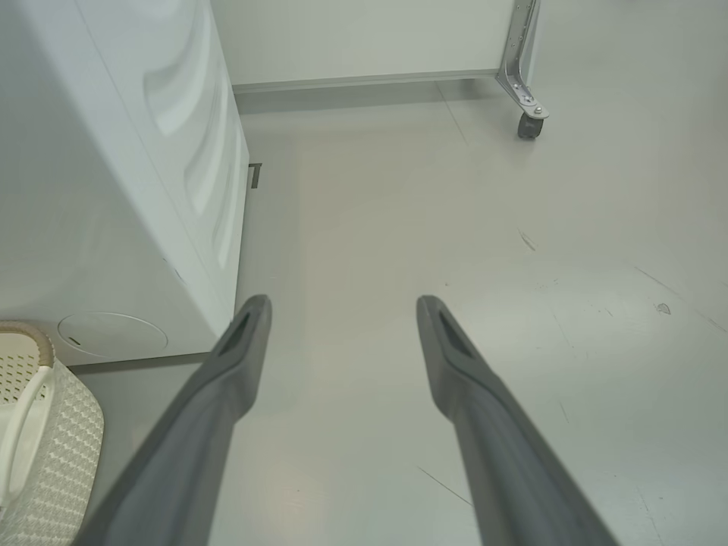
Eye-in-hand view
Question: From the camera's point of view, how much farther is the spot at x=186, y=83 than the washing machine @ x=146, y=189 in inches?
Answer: Around 3.3 in.

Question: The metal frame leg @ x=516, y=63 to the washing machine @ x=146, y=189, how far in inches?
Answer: Around 31.7 in.

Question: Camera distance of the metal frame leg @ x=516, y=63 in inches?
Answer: Around 30.7 in.

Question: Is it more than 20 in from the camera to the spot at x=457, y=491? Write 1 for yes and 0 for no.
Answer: 0

